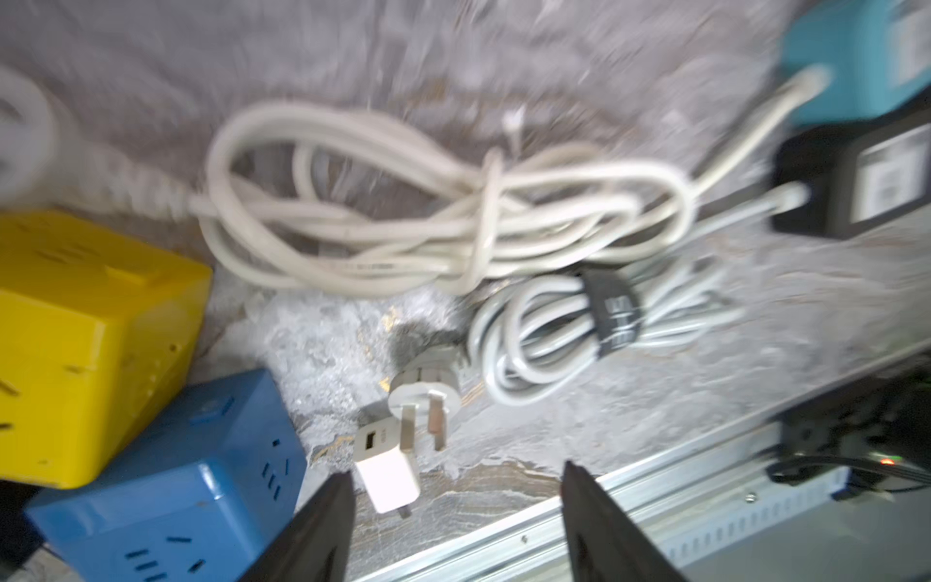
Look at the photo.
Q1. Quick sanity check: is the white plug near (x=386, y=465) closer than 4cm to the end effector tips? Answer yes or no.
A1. no

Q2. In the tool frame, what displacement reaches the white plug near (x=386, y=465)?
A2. left 3.5cm / down 5.6cm / forward 4.8cm

